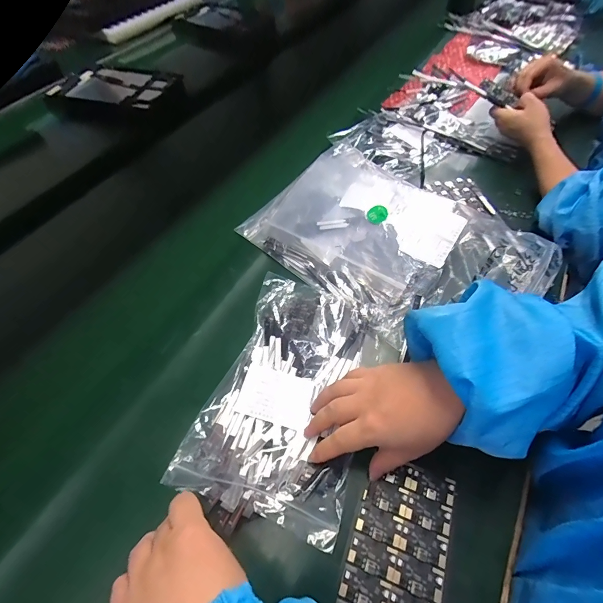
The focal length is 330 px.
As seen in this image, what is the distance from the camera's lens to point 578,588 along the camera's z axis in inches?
7.49

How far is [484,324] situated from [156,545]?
270 millimetres

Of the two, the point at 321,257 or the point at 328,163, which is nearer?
the point at 321,257

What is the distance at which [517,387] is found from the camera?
217 millimetres

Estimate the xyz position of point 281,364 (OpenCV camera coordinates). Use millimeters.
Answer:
(-21, 67, 354)

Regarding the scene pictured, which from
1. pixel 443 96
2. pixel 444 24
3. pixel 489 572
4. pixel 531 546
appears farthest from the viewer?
pixel 444 24

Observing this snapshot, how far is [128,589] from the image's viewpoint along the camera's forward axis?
0.697 ft

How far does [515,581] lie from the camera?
25.0 cm

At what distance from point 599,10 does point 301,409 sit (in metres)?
1.36

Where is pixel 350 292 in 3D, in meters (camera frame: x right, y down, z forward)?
(0.059, -0.011, 0.399)

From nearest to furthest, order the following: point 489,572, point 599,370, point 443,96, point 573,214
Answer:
1. point 599,370
2. point 489,572
3. point 573,214
4. point 443,96

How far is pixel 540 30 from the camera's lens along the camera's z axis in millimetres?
856

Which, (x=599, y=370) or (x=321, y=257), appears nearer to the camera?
(x=599, y=370)

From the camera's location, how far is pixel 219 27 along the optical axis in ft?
2.98

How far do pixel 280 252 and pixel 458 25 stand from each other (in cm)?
94.8

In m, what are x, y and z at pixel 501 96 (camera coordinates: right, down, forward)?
(0.309, -0.316, 0.516)

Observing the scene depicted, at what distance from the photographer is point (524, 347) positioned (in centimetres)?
23.0

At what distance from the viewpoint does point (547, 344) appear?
22.8 cm

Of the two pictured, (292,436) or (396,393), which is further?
(292,436)

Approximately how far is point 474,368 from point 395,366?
0.08 m

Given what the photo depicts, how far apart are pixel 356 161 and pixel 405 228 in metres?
0.16

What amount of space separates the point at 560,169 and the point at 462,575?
524mm

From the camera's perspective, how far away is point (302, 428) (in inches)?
12.57
